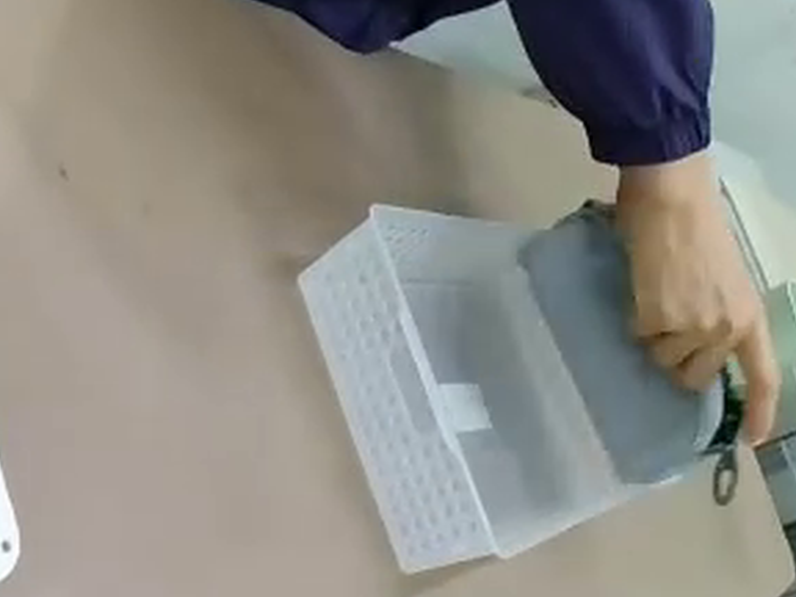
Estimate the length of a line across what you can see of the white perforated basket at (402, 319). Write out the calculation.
True size ≈ 21.7 cm
Edges: (393, 207), (522, 548)
Size in the image = √((522 - 393)² + (548 - 207)²) = 365 px
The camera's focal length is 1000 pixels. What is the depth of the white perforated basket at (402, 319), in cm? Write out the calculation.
Depth = focal length × true size / size in the image = 1000 × 21.7 / 365 = 59.5 cm
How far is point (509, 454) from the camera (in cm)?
72.9
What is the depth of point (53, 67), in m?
0.48
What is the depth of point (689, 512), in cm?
99.2
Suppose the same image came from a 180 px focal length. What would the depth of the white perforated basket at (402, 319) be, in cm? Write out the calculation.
Depth = focal length × true size / size in the image = 180 × 21.7 / 365 = 10.7 cm
